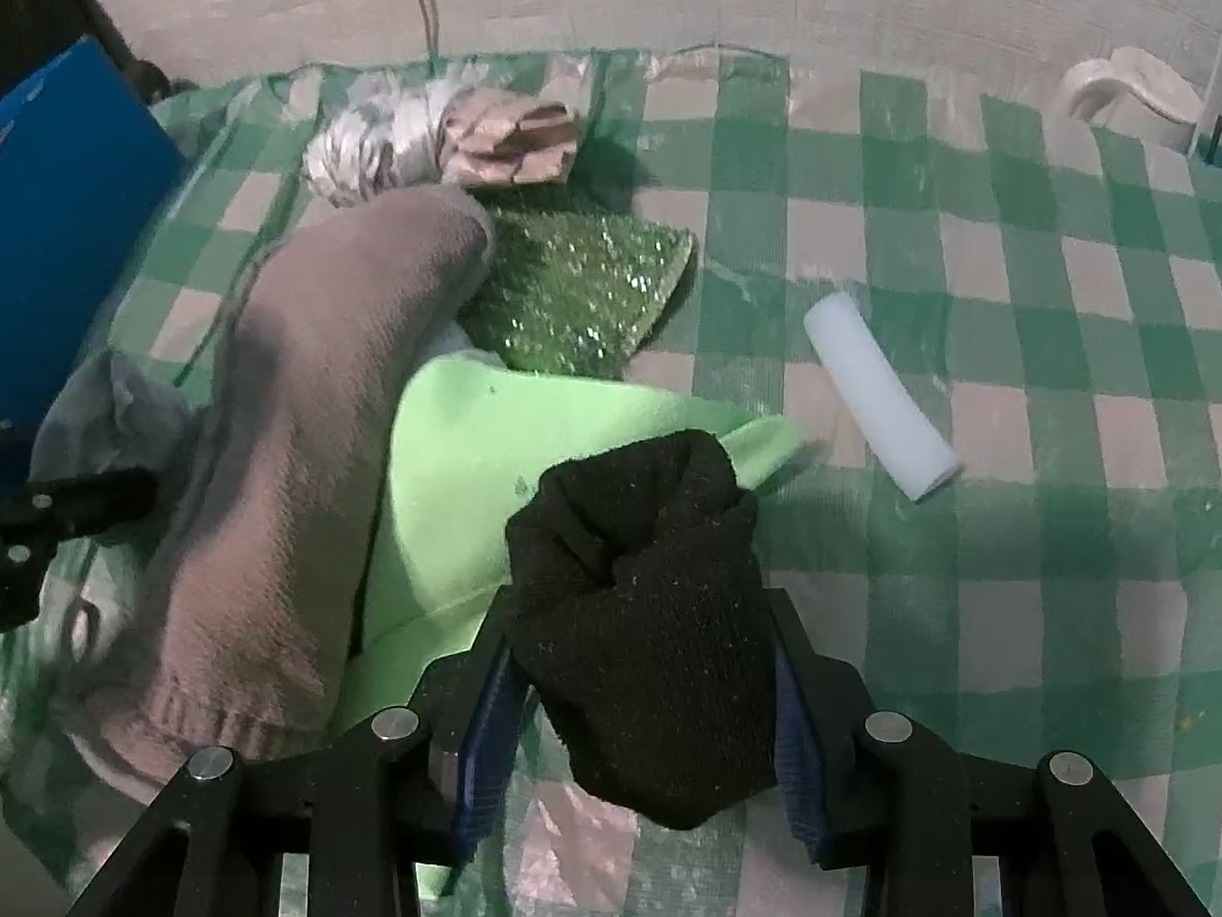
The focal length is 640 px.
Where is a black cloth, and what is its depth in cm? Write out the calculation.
Location: (642, 619)
Edge pixels: (512, 649), (769, 620)
Size in pixels = √((769 − 512)² + (649 − 620)²) = 259 px
Physical size ≈ 4.2 cm
Depth = focal length × physical size ÷ size in pixels = 640 × 4.2 ÷ 259 = 10.4 cm
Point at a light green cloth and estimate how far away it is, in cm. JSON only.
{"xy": [475, 433], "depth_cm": 15.0}
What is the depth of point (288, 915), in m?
0.132
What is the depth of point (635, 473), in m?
0.115
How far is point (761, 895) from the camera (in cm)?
13.8
